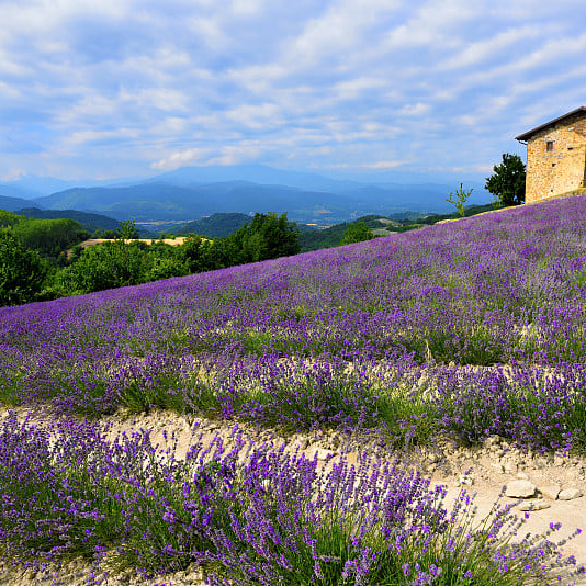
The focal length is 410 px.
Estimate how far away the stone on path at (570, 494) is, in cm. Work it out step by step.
Edge pixels: (558, 495), (582, 493)
Physical size ≈ 11.3 cm
Size in the image = √((582 − 558)² + (495 − 493)²) = 24 px
Distance from the camera = focal length × physical size ÷ size in the image = 410 × 11.3 ÷ 24 = 193.0 cm
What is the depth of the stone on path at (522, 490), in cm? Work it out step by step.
Edge pixels: (505, 488), (536, 490)
Physical size ≈ 15.0 cm
Size in the image = √((536 − 505)² + (490 − 488)²) = 31 px
Distance from the camera = focal length × physical size ÷ size in the image = 410 × 15.0 ÷ 31 = 198.4 cm
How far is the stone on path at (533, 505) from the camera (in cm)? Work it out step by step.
Edge pixels: (516, 506), (550, 505)
Physical size ≈ 15.0 cm
Size in the image = √((550 − 516)² + (506 − 505)²) = 34 px
Distance from the camera = focal length × physical size ÷ size in the image = 410 × 15.0 ÷ 34 = 180.9 cm
